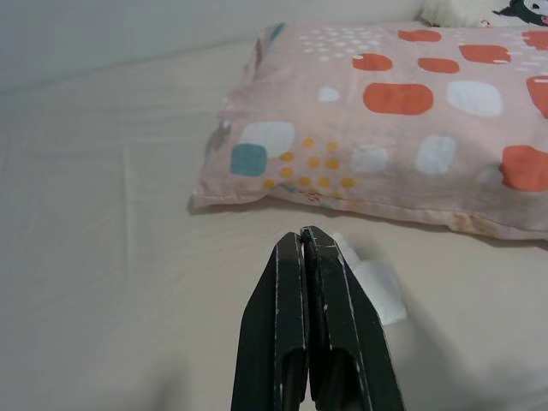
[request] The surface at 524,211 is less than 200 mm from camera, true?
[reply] No.
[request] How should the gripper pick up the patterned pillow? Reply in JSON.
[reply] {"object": "patterned pillow", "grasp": "pinch a corner or edge", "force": "gentle but firm", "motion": "lift slowly"}
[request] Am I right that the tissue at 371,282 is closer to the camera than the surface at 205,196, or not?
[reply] Yes.
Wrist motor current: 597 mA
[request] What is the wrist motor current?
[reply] The wrist motor current is 597 mA.
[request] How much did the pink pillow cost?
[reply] Can't tell from the photo.
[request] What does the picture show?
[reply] A dark gripper points at a small white item on a pale sheet-like surface, with a pink patterned pillow behind it.
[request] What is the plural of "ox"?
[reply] Oxen.
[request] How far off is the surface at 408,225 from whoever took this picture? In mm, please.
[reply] 443
